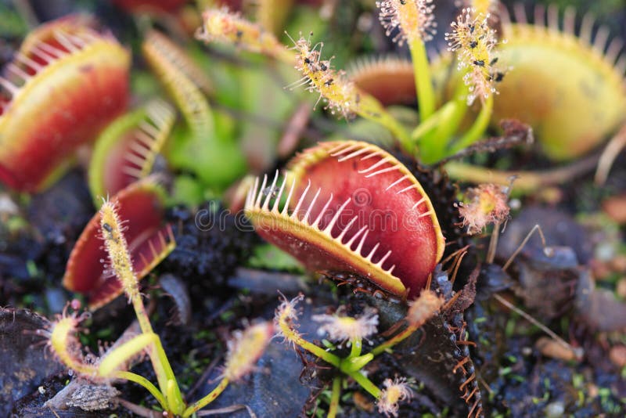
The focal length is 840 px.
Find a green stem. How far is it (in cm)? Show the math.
Position in the image: (159, 359)
Edge pixels: (134, 292), (179, 412)
Size in pixels = sqrt((179 - 134)^2 + (412 - 292)^2) = 128 px
Actual size ≈ 1.7 cm
Depth = focal length * actual size / size in pixels = 840 * 1.7 / 128 = 11.2 cm
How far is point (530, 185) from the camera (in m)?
0.144
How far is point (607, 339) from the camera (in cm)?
13.0
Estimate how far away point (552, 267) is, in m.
0.126
